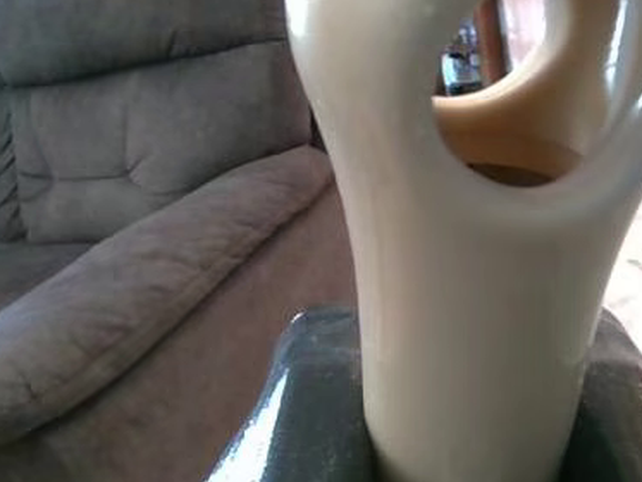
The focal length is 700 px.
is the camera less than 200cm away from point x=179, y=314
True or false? true
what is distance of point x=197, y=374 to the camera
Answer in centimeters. approx. 91.8cm
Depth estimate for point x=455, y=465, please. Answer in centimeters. approx. 6.1cm
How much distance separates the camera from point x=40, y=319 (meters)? approx. 0.851m
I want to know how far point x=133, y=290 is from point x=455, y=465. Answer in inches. approx. 33.5in
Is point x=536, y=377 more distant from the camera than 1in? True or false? true
